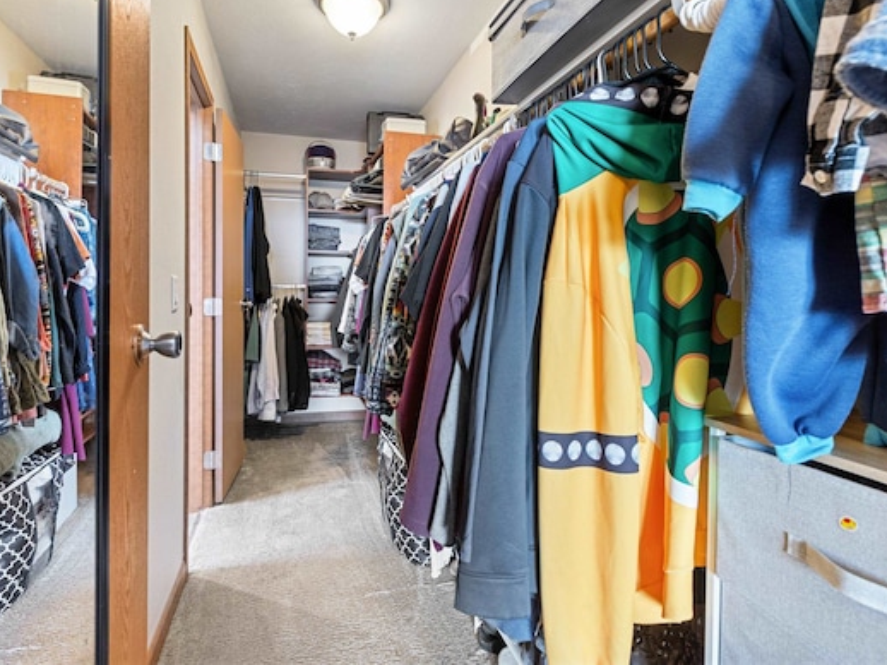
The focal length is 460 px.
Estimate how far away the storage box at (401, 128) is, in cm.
288.9
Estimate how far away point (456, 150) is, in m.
1.462
